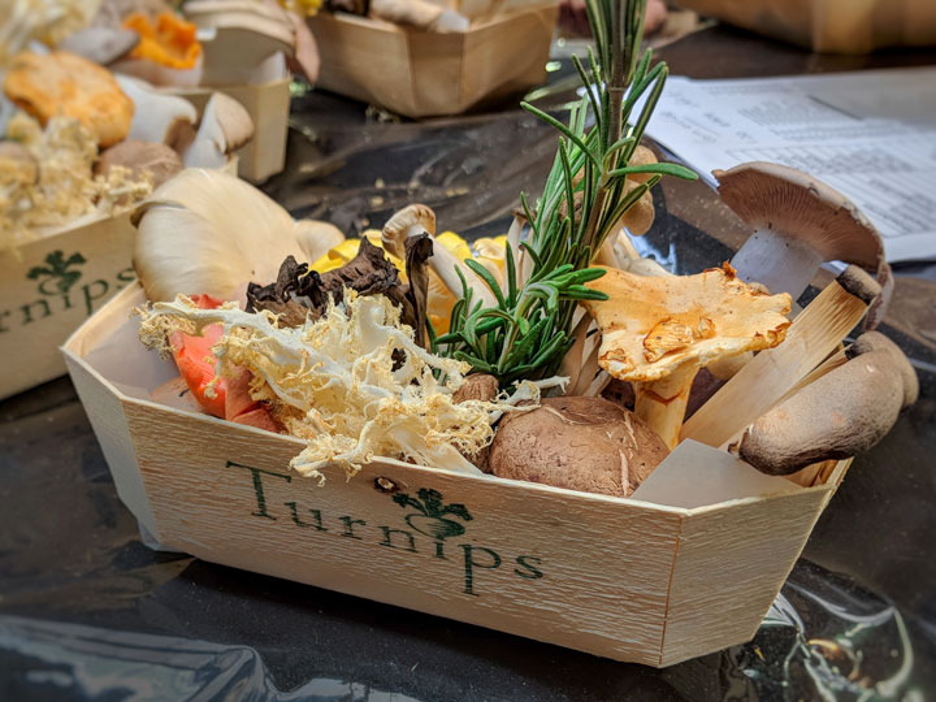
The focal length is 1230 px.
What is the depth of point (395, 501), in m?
0.315
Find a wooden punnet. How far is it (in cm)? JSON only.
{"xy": [454, 525], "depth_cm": 31.5}
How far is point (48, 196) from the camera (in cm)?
44.8
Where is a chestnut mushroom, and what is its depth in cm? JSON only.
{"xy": [576, 446], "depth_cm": 31.0}
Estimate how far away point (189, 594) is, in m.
0.353
